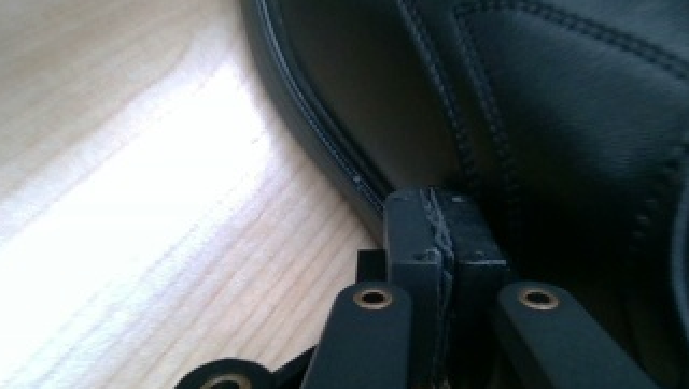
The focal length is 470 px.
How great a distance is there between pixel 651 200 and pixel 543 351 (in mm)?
34

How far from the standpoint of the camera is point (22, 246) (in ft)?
0.386

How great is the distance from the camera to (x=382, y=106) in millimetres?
122

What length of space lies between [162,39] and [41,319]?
3.35 inches

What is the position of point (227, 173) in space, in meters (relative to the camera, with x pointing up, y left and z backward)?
(0.006, 0.034, -0.140)

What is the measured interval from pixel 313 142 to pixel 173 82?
4.5cm

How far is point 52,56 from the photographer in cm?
13.6

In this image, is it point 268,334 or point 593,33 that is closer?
point 593,33

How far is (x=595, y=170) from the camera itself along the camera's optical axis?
78mm

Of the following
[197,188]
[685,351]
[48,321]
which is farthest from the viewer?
[197,188]

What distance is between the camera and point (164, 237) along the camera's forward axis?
12.8cm

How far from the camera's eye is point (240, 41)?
0.156m

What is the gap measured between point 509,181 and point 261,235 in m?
0.074

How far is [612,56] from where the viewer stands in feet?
0.250

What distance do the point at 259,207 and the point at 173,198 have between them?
0.077 ft

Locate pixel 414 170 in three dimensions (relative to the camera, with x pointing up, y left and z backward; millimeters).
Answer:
(6, -17, -114)

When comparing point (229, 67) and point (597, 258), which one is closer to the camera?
point (597, 258)

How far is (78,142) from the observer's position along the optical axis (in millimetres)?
130

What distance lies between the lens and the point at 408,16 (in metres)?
0.105

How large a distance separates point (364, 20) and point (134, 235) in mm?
82

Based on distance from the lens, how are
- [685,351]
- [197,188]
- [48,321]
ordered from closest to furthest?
1. [685,351]
2. [48,321]
3. [197,188]

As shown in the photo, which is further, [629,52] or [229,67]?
[229,67]

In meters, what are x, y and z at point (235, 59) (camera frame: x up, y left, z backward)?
(0.043, 0.034, -0.153)
